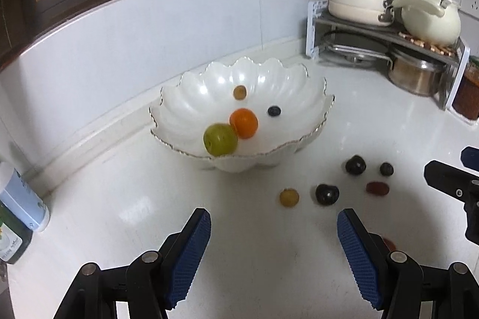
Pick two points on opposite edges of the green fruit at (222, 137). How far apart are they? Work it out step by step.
Actual size: about 4.6 cm
Edges: (204, 142), (236, 135)
Size in the image = sqrt((236 - 204)^2 + (142 - 135)^2) = 33 px
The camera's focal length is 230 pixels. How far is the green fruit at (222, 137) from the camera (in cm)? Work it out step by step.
Distance = focal length * actual size / size in the image = 230 * 4.6 / 33 = 32.1 cm
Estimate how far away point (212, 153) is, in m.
0.307
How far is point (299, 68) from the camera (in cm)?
40.6
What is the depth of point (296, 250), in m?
0.234
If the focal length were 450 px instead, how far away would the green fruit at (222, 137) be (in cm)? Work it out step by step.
Distance = focal length * actual size / size in the image = 450 * 4.6 / 33 = 62.7 cm
